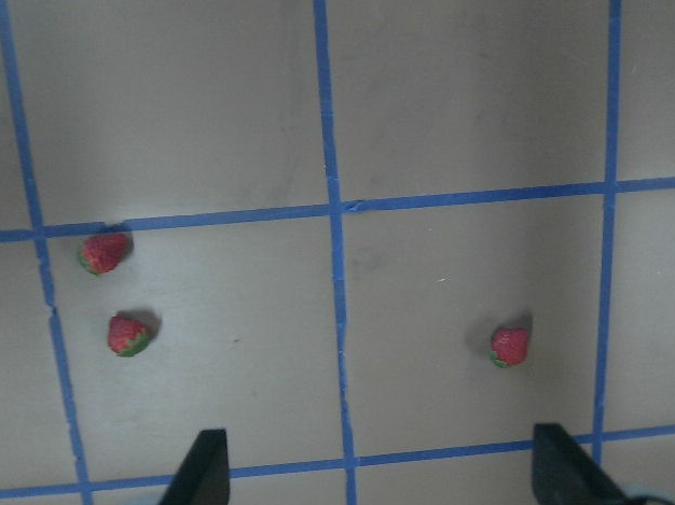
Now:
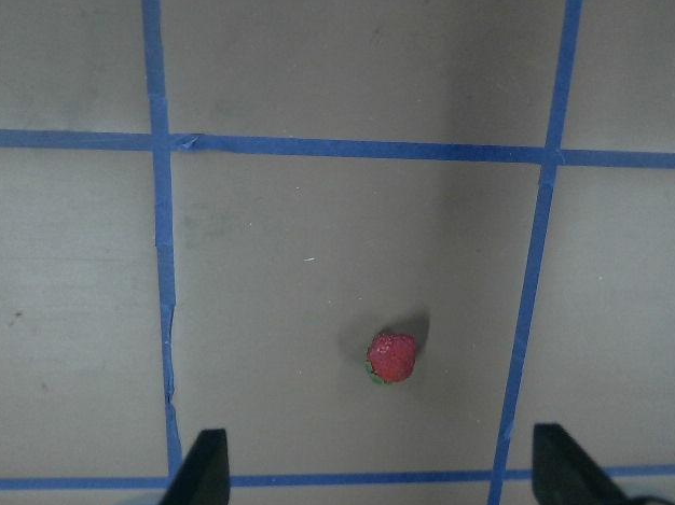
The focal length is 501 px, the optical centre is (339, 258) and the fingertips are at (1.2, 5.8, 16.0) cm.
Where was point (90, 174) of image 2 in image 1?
[287, 236]
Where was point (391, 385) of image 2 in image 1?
[511, 368]
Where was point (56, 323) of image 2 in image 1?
[264, 345]
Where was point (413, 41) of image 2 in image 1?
[504, 121]
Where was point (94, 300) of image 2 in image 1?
[290, 325]
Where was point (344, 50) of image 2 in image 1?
[456, 132]
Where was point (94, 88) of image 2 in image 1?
[290, 177]
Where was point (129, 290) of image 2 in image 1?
[314, 315]
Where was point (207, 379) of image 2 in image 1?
[370, 378]
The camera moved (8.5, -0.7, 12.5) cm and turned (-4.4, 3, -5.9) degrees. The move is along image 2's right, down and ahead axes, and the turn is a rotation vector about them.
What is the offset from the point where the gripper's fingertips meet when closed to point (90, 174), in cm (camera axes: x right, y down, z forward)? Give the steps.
Match in image 1: (287, 236)
Lens distortion: small
With the camera's turn undone = (287, 236) rotated by (4.4, -3, 5.9) degrees = (264, 190)
Shift in x = 264 - 90 = 174 px
Pixels from centre = 264 - 339 = -75 px
Depth = (focal length × move right - pixels from centre × move ahead) / shift = (501 × 8.5 - (-75) × 12.5) / 174 = (4258.5 - (-937.5)) / 174 = 5196 / 174 = 29.9 cm
Right of the camera = (x - centre x) × depth / focal length = (90 - 339) × 29.9 / 501 = -14.9 cm
Down from the camera = (y - centre y) × depth / focal length = (174 - 258) × 29.9 / 501 = -5.0 cm
Offset = (right, down, depth) - fingertips = (-14.9, -5.0, 29.9) - (1.2, 5.8, 16.0) = (-16.1, -10.8, 13.9) cm
Between the fingers? no
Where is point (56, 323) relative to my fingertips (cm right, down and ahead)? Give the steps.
Match in image 1: (264, 345)
Lens distortion: small
With the camera's turn undone = (264, 345) rotated by (4.4, -3, 5.9) degrees = (231, 297)
Shift in x = 231 - 56 = 175 px
Pixels from centre = 231 - 339 = -108 px
Depth = (focal length × move right - pixels from centre × move ahead) / shift = (501 × 8.5 - (-108) × 12.5) / 175 = (4258.5 - (-1350)) / 175 = 5608.5 / 175 = 32.0 cm
Right of the camera = (x - centre x) × depth / focal length = (56 - 339) × 32.0 / 501 = -18.1 cm
Down from the camera = (y - centre y) × depth / focal length = (323 - 258) × 32.0 / 501 = 4.2 cm
Offset = (right, down, depth) - fingertips = (-18.1, 4.2, 32.0) - (1.2, 5.8, 16.0) = (-19.3, -1.6, 16.0) cm
Between the fingers? no
